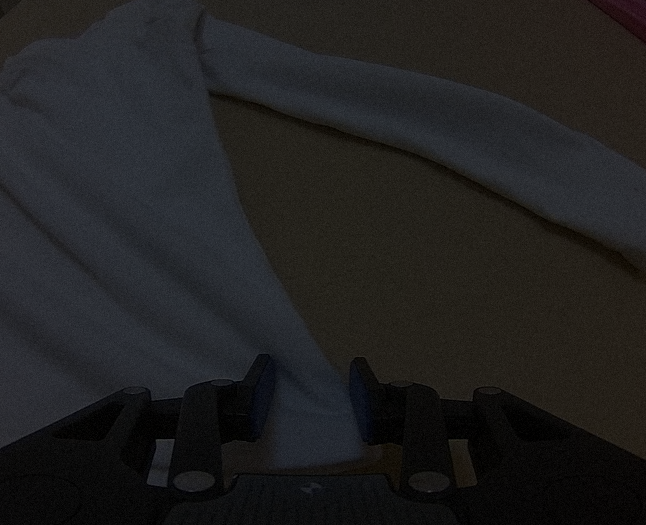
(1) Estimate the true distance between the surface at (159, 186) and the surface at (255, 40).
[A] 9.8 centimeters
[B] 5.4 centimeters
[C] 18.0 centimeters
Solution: C
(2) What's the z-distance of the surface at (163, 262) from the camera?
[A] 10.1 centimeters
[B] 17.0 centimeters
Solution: B
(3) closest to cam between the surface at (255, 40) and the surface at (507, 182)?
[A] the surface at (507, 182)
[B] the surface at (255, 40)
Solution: A
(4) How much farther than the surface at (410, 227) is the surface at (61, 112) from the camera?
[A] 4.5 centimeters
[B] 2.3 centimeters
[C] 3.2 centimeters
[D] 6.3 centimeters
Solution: A
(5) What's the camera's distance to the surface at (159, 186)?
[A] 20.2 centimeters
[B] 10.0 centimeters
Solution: A
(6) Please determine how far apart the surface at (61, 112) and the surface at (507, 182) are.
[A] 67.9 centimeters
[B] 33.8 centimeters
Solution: B
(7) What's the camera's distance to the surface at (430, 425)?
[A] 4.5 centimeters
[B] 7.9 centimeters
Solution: B
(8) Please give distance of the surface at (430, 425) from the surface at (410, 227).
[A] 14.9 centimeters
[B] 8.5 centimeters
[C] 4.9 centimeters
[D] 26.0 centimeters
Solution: A
